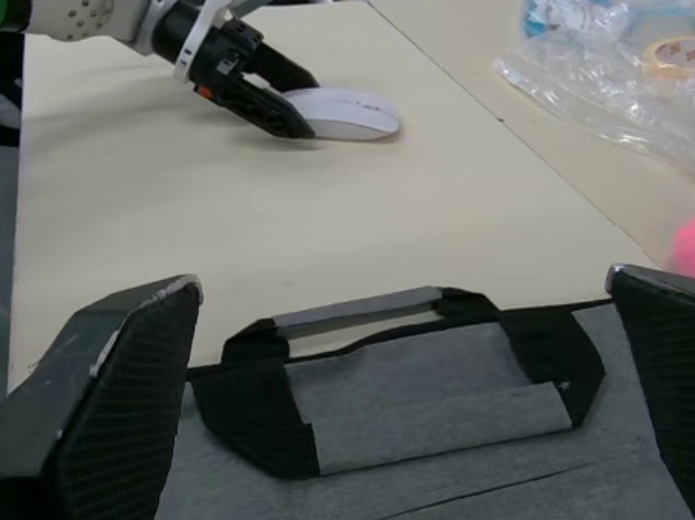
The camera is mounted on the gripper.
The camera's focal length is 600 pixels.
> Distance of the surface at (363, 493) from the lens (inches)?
8.4 in.
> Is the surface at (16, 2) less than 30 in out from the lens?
Yes.
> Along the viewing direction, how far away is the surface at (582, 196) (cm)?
44.0 cm.
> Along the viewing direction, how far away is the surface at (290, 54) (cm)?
59.0 cm.
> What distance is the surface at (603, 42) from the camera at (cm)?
60.3 cm.
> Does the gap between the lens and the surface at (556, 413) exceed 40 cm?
No.
